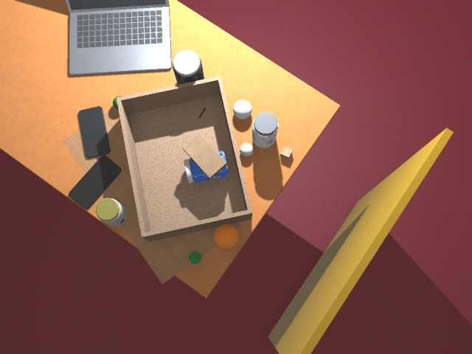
lens-to-jar near (265, 130) distance	1.48 m.
the ball near (195, 257) observed depth	1.50 m.
lens-to-surface at (102, 49) distance	1.66 m.
the jar near (265, 130) to the surface at (102, 49) straight line	0.59 m.
the surface at (456, 62)/the surface at (172, 191) farther from lens	The surface at (456, 62).
